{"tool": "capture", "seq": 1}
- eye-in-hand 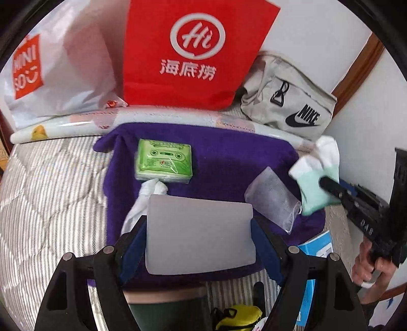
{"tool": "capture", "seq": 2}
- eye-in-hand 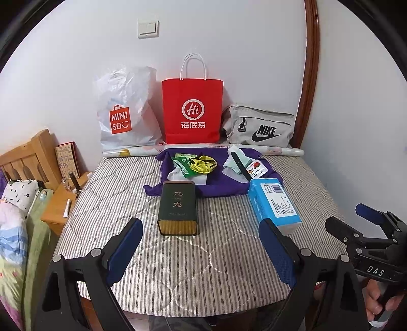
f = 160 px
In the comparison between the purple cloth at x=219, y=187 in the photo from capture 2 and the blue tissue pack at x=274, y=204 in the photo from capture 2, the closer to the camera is the blue tissue pack.
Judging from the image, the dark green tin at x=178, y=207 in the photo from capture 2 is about 5 in long.
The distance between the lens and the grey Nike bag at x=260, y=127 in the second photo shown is 23 in.
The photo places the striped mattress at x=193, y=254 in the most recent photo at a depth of 12 in.
